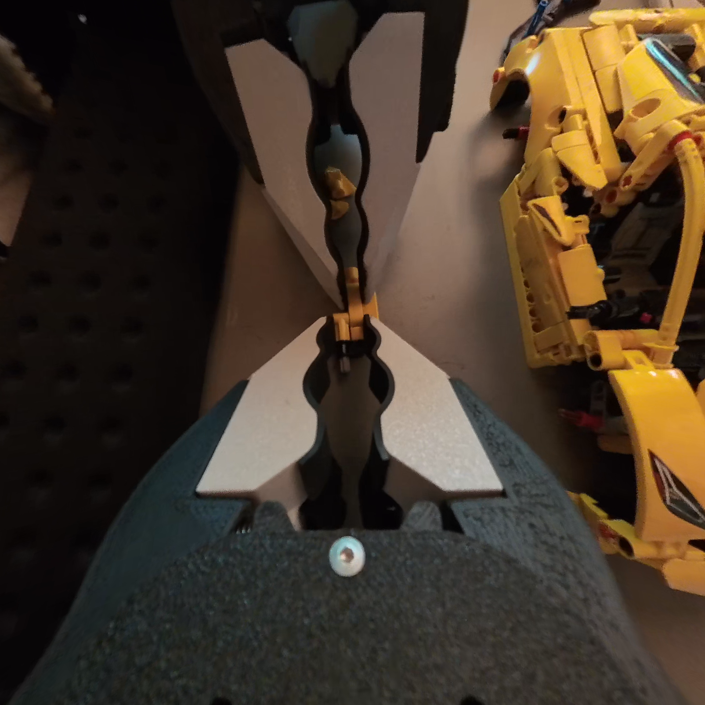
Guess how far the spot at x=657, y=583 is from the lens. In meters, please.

0.128

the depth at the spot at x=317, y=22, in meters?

0.104

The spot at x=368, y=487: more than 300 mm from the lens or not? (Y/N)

N.

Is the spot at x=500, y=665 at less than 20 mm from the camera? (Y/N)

N.

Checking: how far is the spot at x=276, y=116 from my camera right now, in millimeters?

105

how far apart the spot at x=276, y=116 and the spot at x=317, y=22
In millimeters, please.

36

